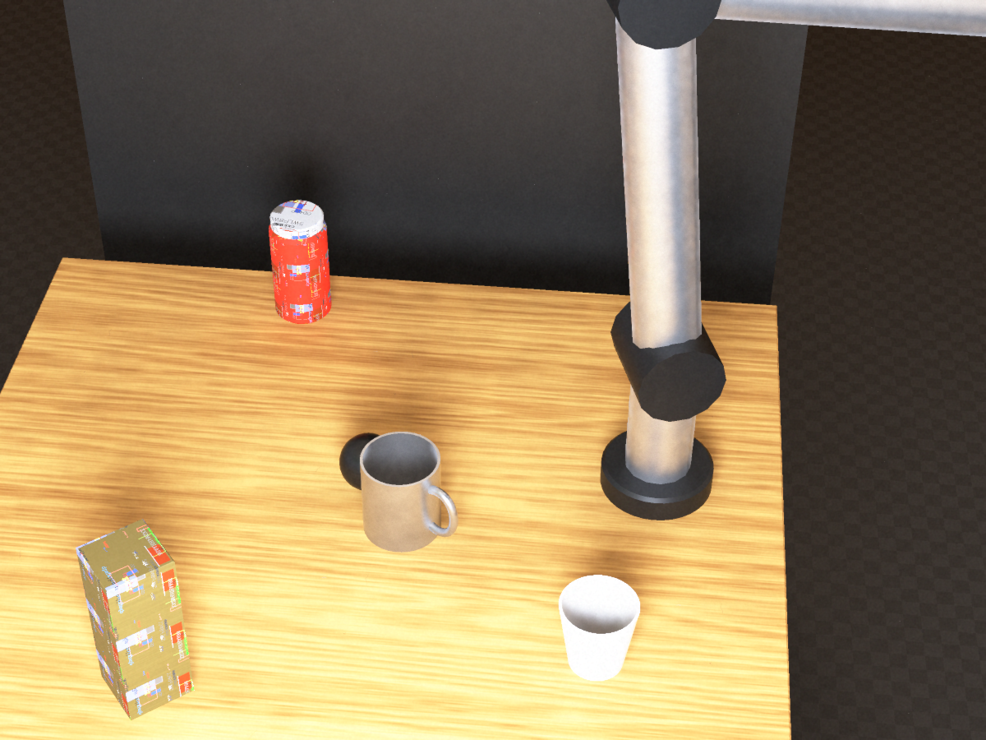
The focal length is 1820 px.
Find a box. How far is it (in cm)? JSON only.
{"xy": [136, 617], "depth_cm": 176.5}
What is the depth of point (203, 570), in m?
2.005
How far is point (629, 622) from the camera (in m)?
1.883
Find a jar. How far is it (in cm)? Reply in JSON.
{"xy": [300, 261], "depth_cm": 225.8}
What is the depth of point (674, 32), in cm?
165.9
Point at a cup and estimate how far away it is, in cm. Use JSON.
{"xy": [597, 615], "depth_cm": 191.4}
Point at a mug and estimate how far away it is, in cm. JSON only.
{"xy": [407, 505], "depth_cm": 198.1}
